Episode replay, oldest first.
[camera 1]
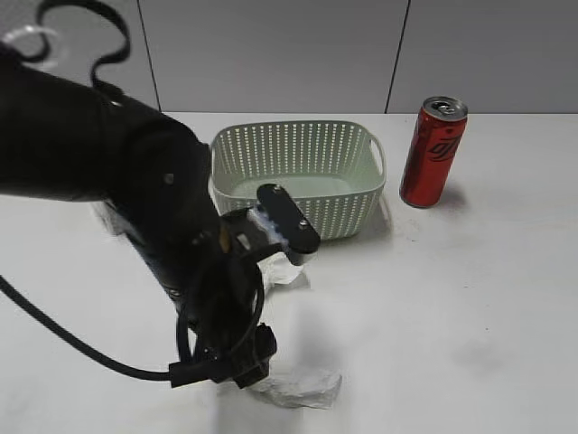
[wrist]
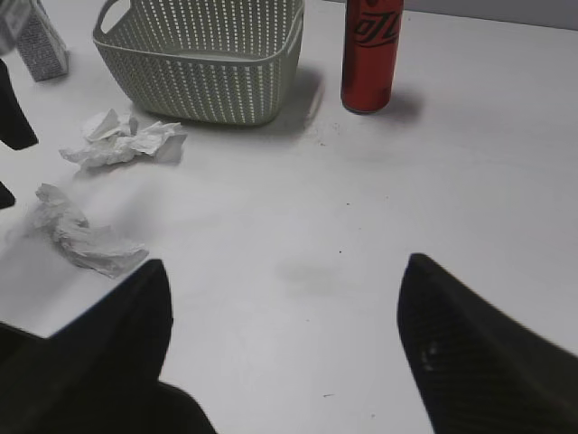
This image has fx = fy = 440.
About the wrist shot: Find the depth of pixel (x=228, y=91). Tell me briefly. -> Roughly 42.0 centimetres.
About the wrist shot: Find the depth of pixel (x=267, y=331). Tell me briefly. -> 33.1 centimetres from the camera.
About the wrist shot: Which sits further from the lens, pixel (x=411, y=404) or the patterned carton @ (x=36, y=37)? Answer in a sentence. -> I think the patterned carton @ (x=36, y=37).
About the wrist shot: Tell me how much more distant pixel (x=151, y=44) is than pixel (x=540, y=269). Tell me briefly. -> Close to 18.8 centimetres.
